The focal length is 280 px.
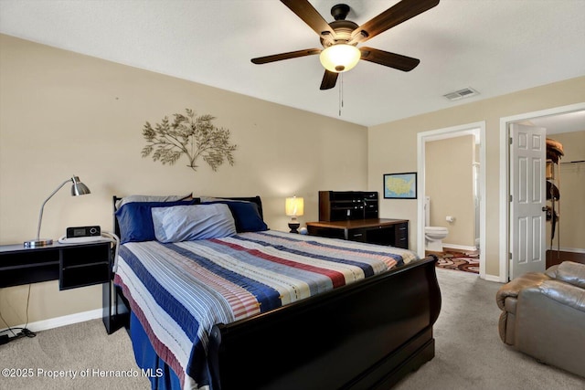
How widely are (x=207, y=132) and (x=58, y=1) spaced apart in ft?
5.53

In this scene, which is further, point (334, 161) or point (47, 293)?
point (334, 161)

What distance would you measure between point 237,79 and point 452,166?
195 inches

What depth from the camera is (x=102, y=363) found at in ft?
6.38

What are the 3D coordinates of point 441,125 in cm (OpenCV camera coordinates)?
(235, -109, 436)

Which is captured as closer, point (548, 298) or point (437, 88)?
point (548, 298)

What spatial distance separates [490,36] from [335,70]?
147cm

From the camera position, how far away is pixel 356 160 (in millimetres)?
5215

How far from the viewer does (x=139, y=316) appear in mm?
1521

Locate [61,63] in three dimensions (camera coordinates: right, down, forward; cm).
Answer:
(-213, -122, 256)

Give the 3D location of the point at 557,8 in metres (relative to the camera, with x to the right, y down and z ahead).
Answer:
(1.92, -1.35, 2.01)

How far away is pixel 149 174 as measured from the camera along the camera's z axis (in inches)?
118

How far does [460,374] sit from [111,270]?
2.79 metres

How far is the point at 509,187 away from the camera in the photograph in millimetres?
3707

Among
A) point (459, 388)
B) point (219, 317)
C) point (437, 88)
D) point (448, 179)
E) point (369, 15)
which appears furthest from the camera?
point (448, 179)

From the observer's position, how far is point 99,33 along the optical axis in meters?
2.31

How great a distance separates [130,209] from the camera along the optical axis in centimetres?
257

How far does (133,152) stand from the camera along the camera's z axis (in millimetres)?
2900

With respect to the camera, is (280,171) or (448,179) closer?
(280,171)

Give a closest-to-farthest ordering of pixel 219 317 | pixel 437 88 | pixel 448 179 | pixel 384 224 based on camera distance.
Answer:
1. pixel 219 317
2. pixel 437 88
3. pixel 384 224
4. pixel 448 179

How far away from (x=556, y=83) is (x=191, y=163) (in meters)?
4.48

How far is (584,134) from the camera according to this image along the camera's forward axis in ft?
17.3

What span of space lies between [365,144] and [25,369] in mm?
5257
